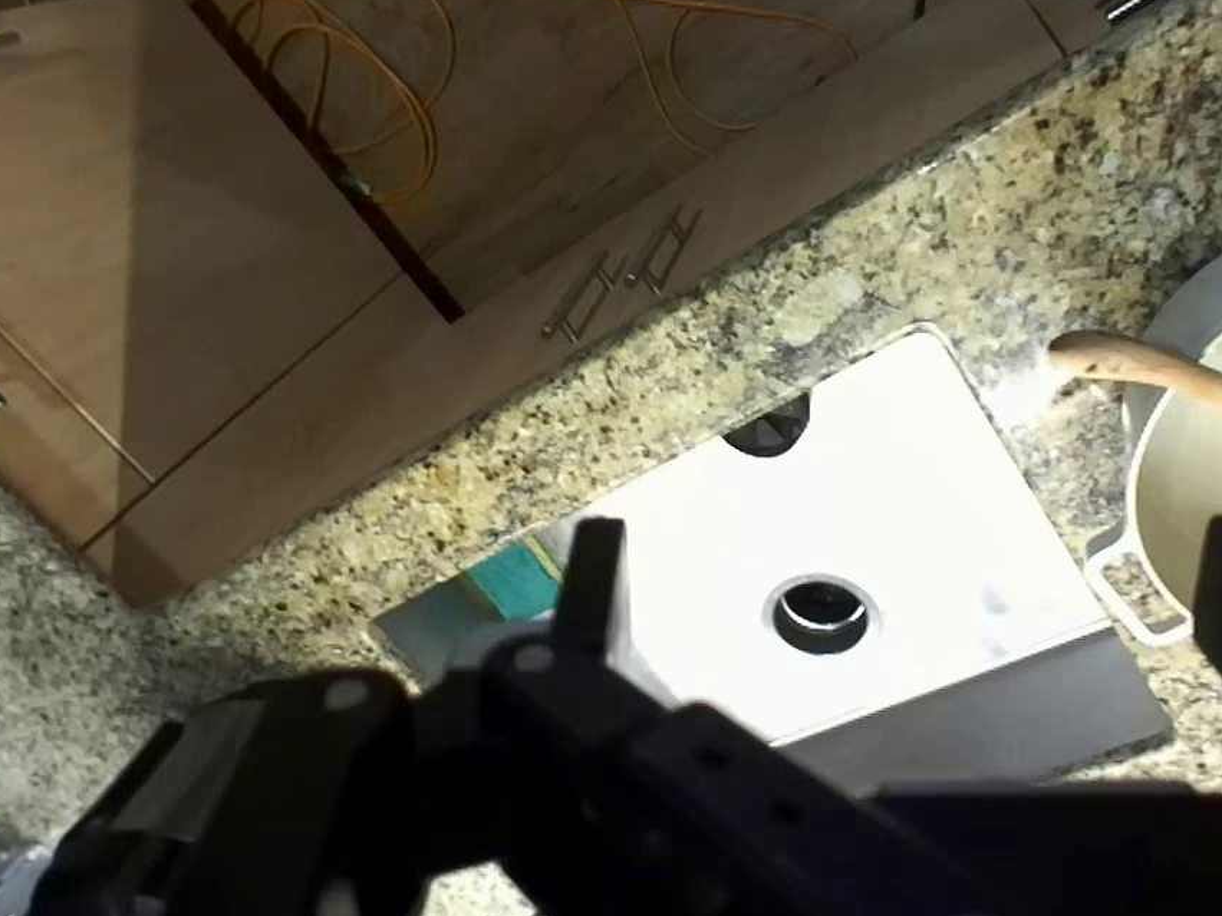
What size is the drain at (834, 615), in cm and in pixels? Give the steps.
Actual span: about 9.7 cm
Endpoints: (768, 615), (873, 615)
Span in the image = 873 - 768 = 105 px
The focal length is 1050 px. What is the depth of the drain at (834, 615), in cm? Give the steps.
Depth = focal length * actual span / span in the image = 1050 * 9.7 / 105 = 97.0 cm
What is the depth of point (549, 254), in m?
1.630
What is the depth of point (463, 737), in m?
0.113
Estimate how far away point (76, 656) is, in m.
0.915
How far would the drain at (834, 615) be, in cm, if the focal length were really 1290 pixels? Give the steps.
Depth = focal length * actual span / span in the image = 1290 * 9.7 / 105 = 119.2 cm
